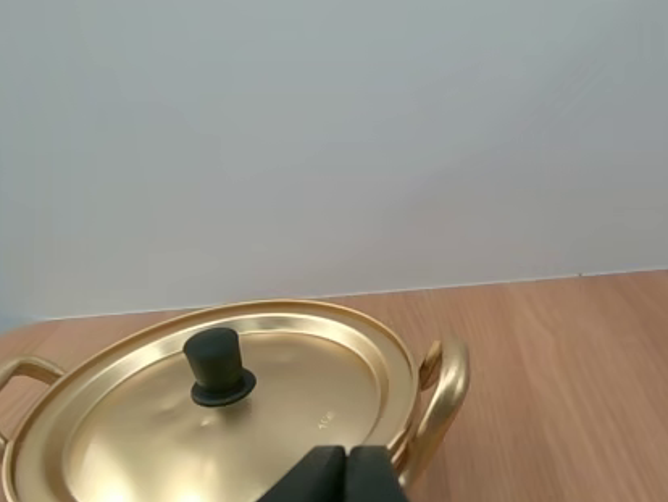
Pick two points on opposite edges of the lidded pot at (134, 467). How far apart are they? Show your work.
True span ≈ 17.6 cm
Edges: (1, 485), (468, 364)
Apparent span = √((468 - 1)² + (485 - 364)²) = 482 px
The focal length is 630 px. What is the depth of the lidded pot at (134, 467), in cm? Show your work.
Depth = focal length × true span / apparent span = 630 × 17.6 / 482 = 23.0 cm
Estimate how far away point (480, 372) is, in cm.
39.9
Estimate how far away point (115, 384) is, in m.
0.29
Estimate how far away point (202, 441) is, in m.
0.24
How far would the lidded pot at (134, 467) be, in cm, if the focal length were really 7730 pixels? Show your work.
Depth = focal length × true span / apparent span = 7730 × 17.6 / 482 = 282.3 cm
